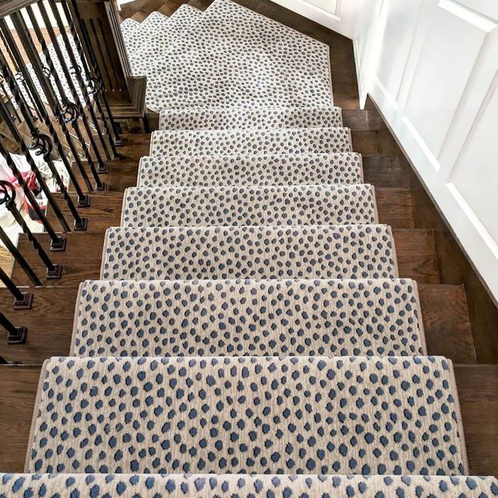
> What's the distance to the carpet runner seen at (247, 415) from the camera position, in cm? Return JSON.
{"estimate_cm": 143.2}
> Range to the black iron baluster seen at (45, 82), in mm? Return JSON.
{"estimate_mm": 1851}
